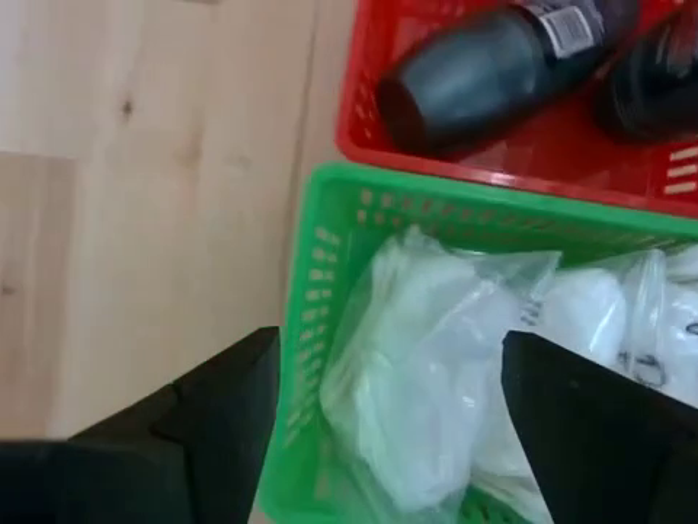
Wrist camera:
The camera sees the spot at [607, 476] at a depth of 7.0 centimeters.
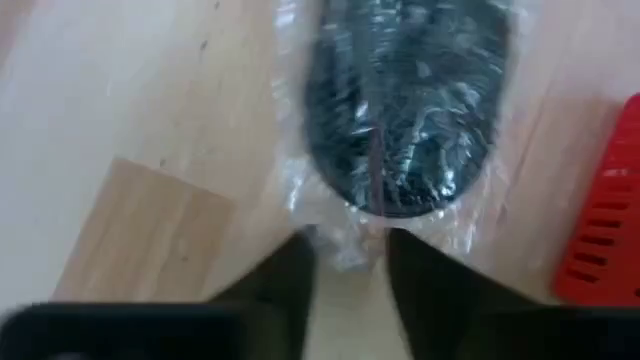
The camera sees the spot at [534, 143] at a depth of 12.9 centimeters.
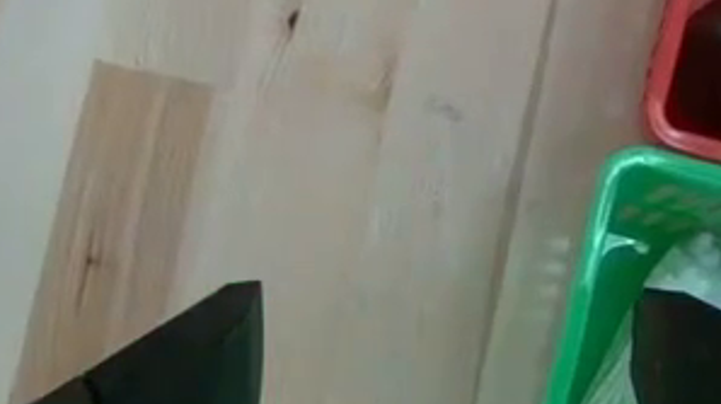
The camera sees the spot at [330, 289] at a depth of 23.2 centimeters.
